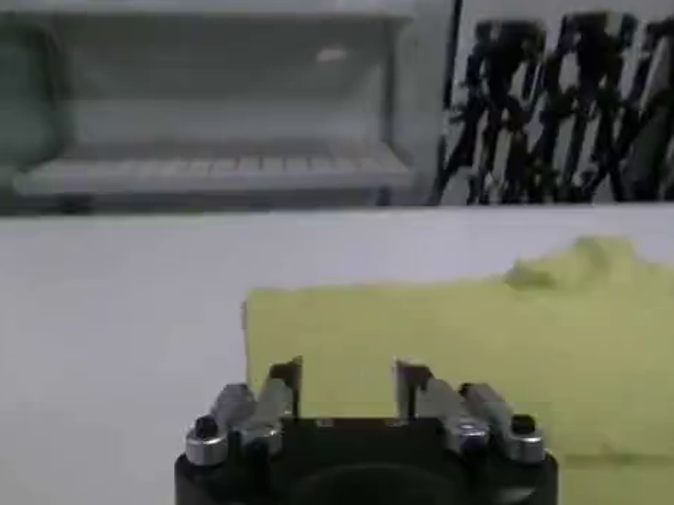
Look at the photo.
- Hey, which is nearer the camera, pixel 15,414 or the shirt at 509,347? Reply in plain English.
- It's pixel 15,414.
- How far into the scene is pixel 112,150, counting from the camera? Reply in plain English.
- I'd say 126.0 cm.
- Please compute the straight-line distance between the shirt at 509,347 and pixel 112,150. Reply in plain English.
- I'd say 119.8 cm.
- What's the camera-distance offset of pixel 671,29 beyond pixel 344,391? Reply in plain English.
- Estimated 100.6 cm.
